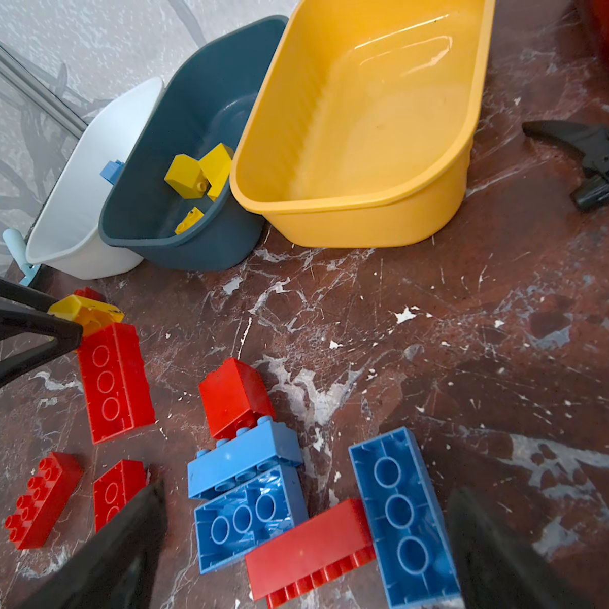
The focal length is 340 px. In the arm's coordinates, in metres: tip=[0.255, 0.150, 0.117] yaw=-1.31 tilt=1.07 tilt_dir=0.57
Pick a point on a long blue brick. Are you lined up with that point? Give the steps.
Long blue brick: pixel (399, 511)
Where the gripper would land, going straight down: (388, 508)
Offset right in the image ≈ 0.004 m
Offset up in the image ≈ -0.001 m
Image right, in the arm's axes = (cos(yaw), sin(yaw)) = (cos(-1.31), sin(-1.31)) = (0.258, -0.966)
Image up, in the arm's axes = (-sin(yaw), cos(yaw)) = (0.966, 0.258)
Move = offset right × image right + offset up × image up = 0.004 × (0.258, -0.966) + (-0.001) × (0.966, 0.258) = (0.000, -0.004) m
Goal = tip + move = (0.255, 0.150) + (0.000, -0.004) = (0.255, 0.146) m
Length of the move = √(0.000² + (-0.004)²) = 0.004 m
Lined up (within 0.02 m)? 0.004 < 0.02, so yes
